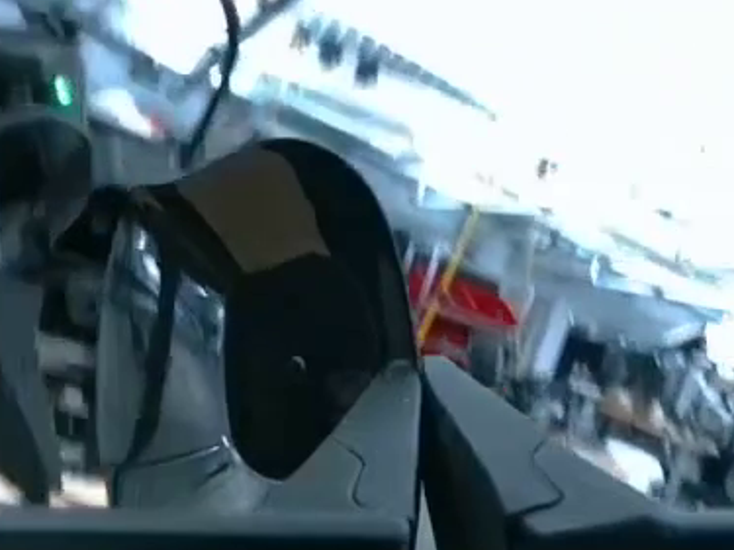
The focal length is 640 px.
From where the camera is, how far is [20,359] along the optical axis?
0.203 meters

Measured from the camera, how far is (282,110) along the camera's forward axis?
15.020ft

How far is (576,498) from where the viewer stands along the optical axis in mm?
61

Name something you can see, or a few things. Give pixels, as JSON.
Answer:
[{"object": "mini plate", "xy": [288, 290]}]

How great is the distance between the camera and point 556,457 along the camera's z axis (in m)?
0.069

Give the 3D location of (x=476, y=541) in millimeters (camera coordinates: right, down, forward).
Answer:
(12, 30, 72)

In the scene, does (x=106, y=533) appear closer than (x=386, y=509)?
Yes

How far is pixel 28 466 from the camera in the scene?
19.4 centimetres

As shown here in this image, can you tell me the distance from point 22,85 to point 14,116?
0.046 ft

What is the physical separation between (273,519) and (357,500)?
0.088ft

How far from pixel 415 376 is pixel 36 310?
0.587 ft

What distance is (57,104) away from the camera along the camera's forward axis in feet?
0.904

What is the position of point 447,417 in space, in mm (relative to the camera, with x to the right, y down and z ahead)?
(10, 18, 83)

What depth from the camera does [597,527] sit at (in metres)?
0.045

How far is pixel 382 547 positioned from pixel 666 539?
16 mm

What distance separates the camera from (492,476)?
0.217 feet
